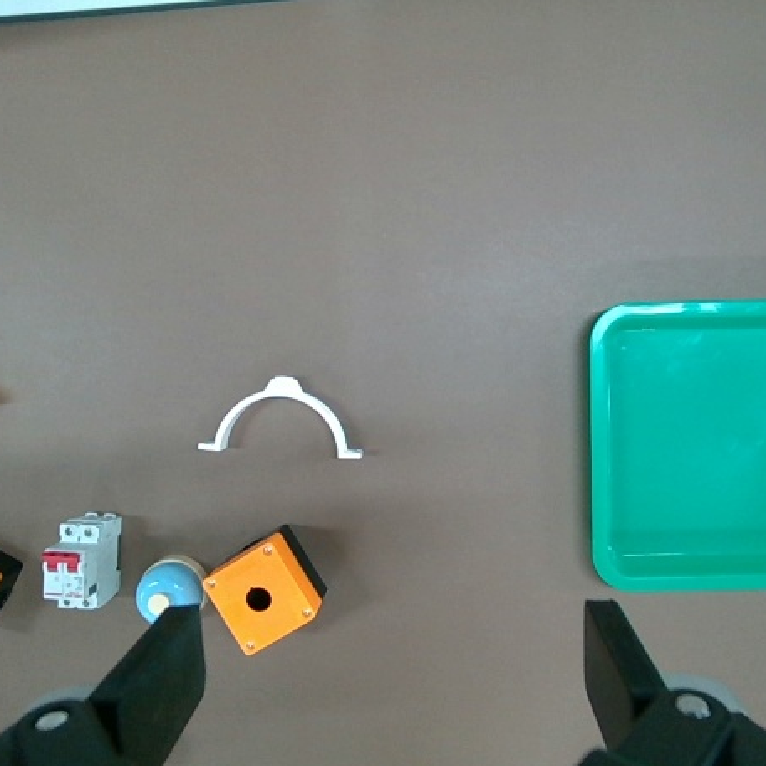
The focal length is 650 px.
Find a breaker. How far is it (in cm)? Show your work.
Pixel: (81, 567)
Opposite edges: (82, 517), (82, 609)
Apparent span = 609 - 517 = 92 px
Real span ≈ 8.0 cm
Distance = focal length · real span / apparent span = 650 · 8.0 / 92 = 56.5 cm
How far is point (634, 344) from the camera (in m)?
0.61
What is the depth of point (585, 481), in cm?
61.7
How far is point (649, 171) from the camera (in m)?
0.60
